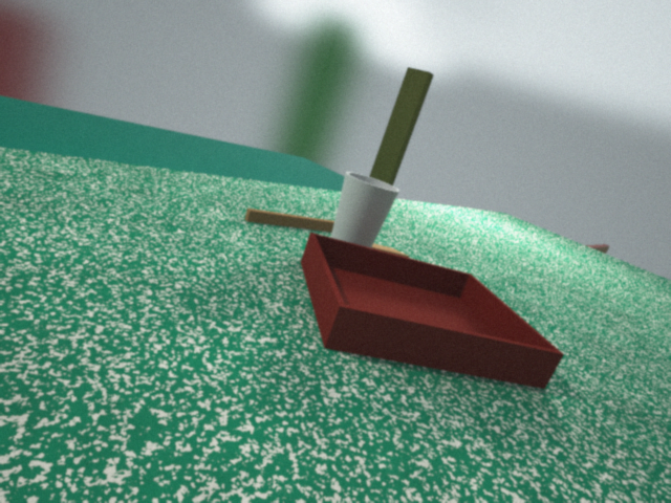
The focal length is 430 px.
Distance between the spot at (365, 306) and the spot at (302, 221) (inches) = 8.7
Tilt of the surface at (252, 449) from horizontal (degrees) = 0
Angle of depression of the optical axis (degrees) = 17
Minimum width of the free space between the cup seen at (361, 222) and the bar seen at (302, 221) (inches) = 2.7
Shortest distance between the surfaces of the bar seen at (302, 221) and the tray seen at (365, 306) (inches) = 4.5
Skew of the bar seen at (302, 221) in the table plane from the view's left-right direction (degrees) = 34
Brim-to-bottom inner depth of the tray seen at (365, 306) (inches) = 1.2
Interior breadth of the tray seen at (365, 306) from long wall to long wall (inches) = 6.2
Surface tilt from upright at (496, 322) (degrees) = 0
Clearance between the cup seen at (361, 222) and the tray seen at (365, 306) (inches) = 0.9
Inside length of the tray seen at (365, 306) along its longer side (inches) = 7.6
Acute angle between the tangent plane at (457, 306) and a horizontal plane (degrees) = 0
